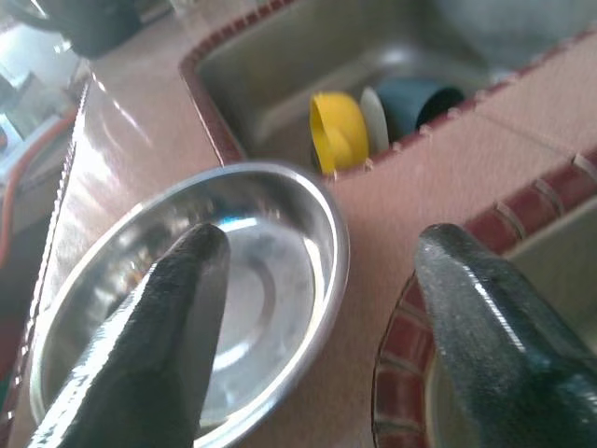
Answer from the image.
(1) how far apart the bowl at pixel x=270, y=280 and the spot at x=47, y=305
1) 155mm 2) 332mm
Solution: 1)
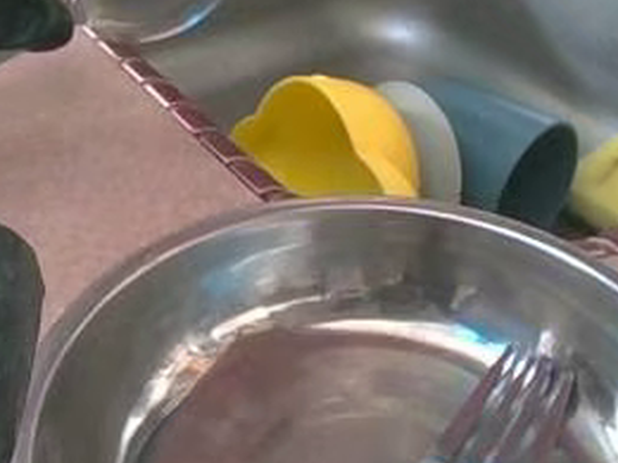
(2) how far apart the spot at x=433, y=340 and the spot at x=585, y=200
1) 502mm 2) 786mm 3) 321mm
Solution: 3)
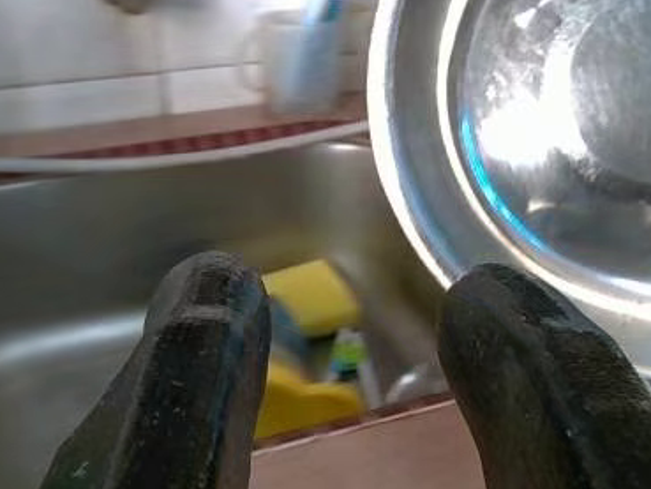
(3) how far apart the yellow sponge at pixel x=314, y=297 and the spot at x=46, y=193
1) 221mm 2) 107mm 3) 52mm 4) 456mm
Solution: 1)
